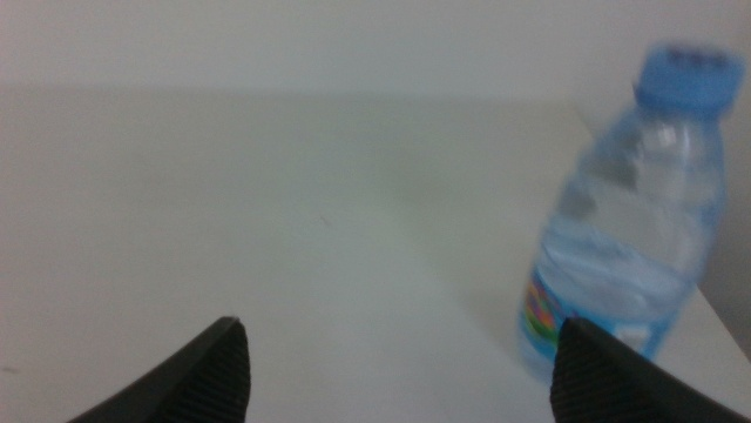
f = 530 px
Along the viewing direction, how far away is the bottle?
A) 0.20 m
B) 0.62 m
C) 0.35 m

A

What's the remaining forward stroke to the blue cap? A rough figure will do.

0.06 m.

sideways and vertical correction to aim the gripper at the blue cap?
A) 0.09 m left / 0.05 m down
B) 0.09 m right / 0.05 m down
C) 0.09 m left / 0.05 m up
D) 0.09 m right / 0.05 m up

D

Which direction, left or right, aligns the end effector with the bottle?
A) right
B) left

A

